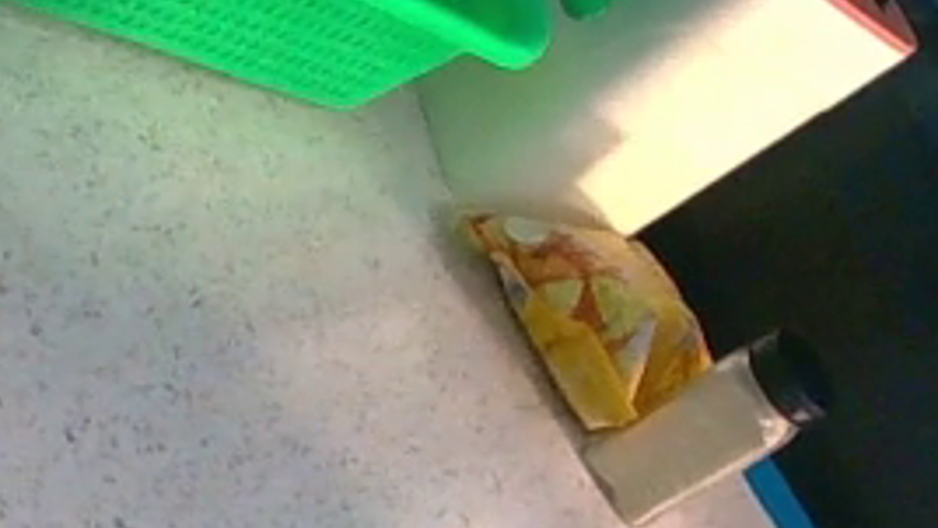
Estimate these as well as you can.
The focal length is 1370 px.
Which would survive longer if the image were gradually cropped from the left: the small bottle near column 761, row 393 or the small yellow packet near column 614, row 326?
the small bottle
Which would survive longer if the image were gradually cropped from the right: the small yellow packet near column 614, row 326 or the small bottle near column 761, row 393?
the small yellow packet
